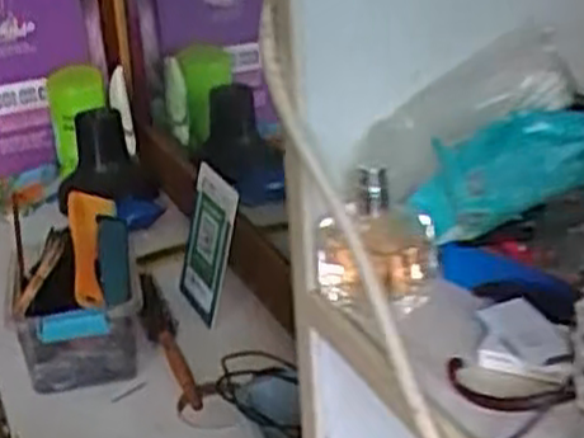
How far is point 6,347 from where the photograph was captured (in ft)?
3.636

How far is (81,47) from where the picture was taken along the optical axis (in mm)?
1817

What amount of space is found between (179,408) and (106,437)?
0.268 ft

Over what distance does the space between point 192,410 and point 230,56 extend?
0.863 meters

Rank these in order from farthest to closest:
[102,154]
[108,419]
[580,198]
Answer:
[102,154]
[108,419]
[580,198]

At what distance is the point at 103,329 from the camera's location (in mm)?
990

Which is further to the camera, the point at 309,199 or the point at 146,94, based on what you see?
the point at 146,94

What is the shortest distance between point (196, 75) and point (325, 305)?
125.3 centimetres

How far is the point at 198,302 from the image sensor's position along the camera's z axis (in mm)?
1225

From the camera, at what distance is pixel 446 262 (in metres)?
0.452

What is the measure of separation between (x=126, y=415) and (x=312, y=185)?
654 millimetres

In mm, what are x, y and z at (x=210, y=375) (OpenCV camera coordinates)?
(-91, 173, 1085)

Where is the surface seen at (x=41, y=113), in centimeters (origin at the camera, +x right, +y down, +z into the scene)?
(-43.4, -18.3, 168.1)

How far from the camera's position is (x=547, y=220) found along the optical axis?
1.496 ft

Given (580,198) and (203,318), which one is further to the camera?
(203,318)

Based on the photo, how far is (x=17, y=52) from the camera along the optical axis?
5.691 feet

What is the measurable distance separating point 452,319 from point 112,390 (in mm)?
682

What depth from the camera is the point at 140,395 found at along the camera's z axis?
1.024m

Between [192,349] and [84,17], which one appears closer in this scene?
[192,349]

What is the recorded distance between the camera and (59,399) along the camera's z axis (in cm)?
104.0

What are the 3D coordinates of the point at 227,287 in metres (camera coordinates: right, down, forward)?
(-0.083, 0.089, 1.277)

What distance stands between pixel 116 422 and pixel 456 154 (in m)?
0.696

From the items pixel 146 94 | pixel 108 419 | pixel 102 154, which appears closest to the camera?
pixel 108 419
